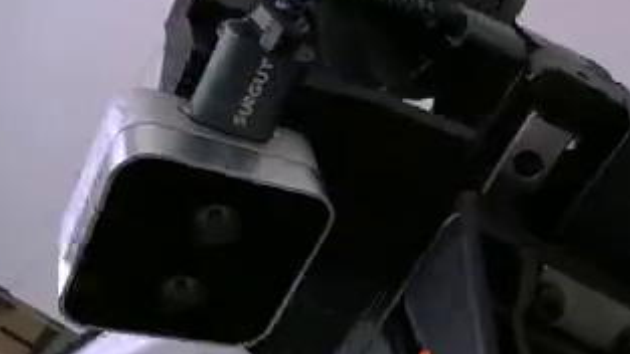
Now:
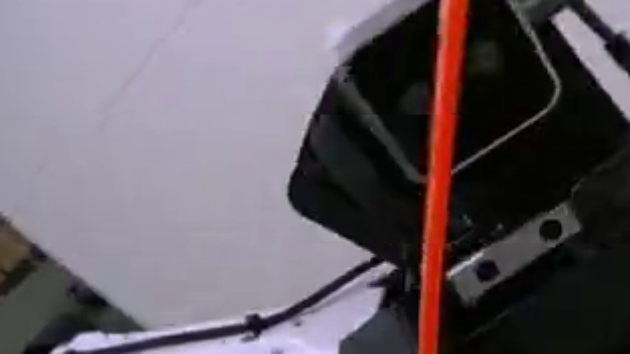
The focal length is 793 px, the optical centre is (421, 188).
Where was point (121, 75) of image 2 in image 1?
[95, 127]
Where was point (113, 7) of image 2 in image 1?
[77, 61]
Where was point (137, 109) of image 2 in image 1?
hidden
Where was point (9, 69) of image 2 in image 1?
out of view
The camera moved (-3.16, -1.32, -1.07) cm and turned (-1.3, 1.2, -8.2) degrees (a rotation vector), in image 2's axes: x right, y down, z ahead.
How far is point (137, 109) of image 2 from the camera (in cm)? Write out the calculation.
In image 1: hidden, so can't triangulate
Estimated depth ~ 85.4 cm
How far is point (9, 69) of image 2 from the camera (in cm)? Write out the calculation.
In image 1: out of view, so can't triangulate
Estimated depth ~ 83.1 cm
